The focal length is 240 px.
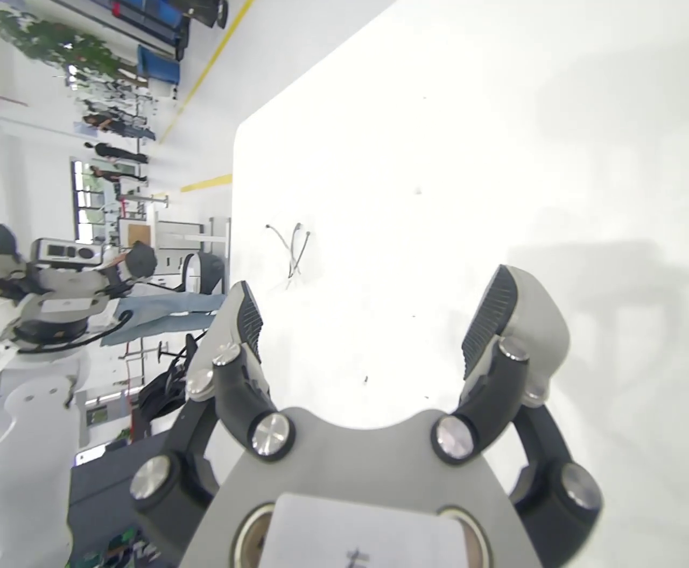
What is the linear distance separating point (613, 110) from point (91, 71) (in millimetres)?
6468

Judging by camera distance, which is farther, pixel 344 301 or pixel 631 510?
pixel 344 301

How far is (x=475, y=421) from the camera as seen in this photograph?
6.0cm

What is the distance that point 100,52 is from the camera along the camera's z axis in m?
3.55

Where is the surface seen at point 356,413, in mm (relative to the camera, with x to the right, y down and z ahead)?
(-10, 168, 271)

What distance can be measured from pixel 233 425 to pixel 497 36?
0.26 meters

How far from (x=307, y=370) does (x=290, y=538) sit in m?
0.32

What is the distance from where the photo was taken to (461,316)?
18.8 centimetres

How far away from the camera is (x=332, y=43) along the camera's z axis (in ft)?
4.50

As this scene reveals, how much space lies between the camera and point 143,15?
10.667 feet

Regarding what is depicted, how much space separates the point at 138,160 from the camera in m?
5.06

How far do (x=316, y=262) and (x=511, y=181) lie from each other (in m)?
0.24

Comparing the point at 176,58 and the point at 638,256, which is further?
the point at 176,58

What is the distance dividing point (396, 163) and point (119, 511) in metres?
5.38

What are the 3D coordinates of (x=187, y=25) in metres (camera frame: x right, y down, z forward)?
(-2.563, -3.469, 3.451)

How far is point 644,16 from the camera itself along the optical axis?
0.12 metres

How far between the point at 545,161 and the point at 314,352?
0.32 meters

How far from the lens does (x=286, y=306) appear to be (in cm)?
38.5

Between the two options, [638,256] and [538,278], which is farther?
[538,278]

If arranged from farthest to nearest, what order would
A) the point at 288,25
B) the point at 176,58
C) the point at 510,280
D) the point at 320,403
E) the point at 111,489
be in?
the point at 176,58, the point at 111,489, the point at 288,25, the point at 320,403, the point at 510,280

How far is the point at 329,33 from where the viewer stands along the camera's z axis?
4.556 feet

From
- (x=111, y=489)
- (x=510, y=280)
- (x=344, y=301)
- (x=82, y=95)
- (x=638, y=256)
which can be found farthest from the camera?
(x=82, y=95)

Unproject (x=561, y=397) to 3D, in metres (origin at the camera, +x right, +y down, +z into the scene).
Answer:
(0.119, 0.080, 0.146)
